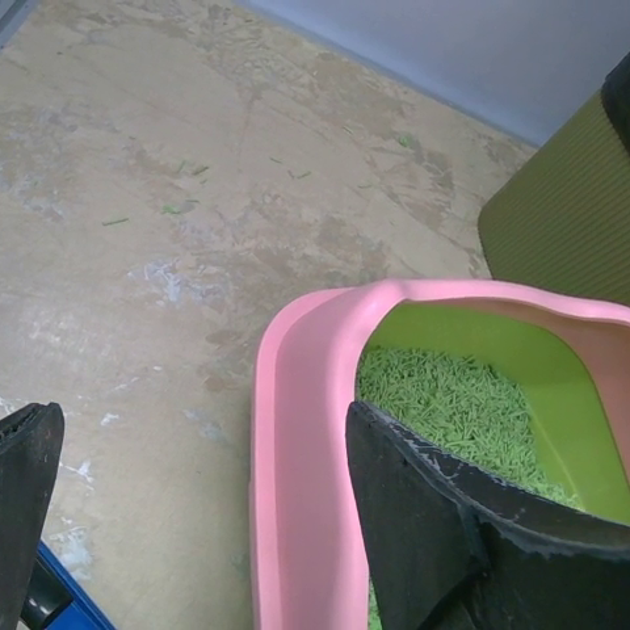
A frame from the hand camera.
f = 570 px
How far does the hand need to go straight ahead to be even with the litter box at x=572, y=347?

17.4 centimetres

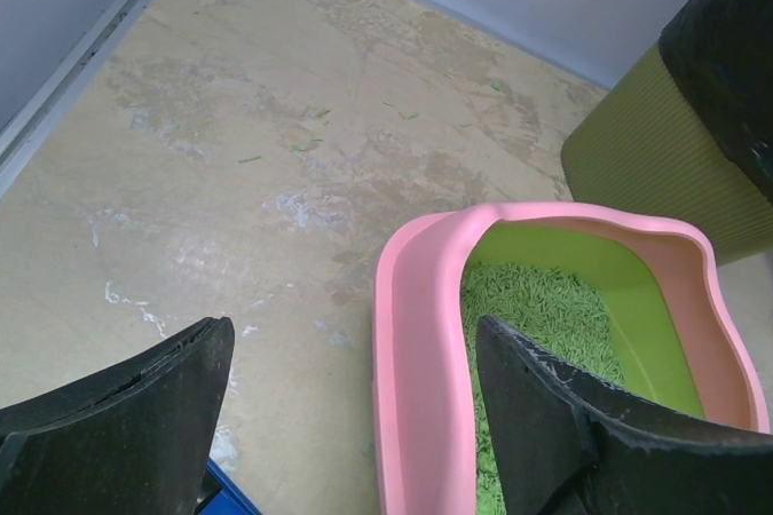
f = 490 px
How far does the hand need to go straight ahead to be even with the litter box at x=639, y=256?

19.2 centimetres

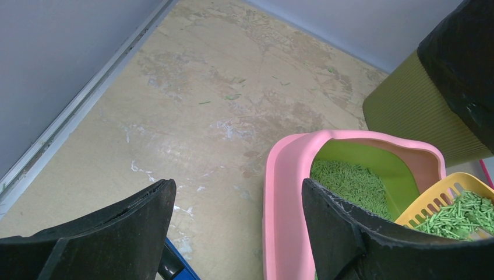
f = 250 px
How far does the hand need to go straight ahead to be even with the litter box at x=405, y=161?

16.7 centimetres

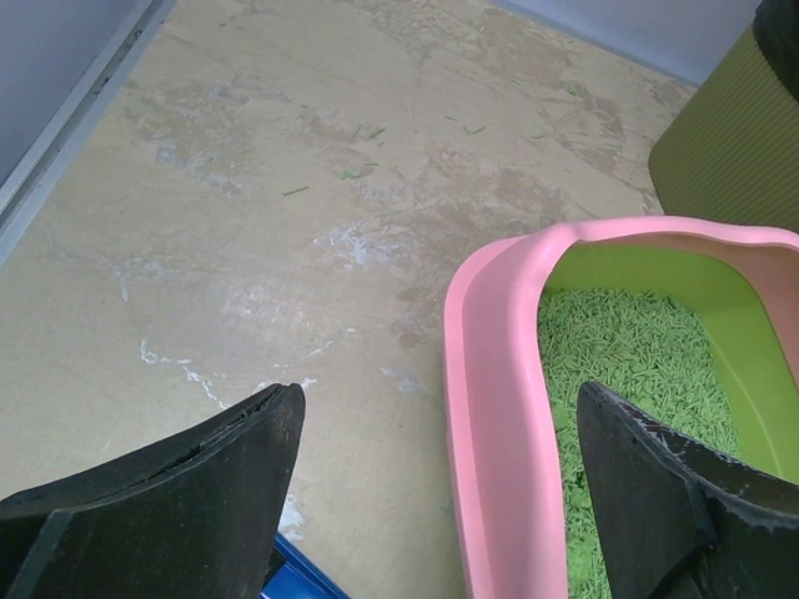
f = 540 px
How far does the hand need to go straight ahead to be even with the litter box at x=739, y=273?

20.8 centimetres

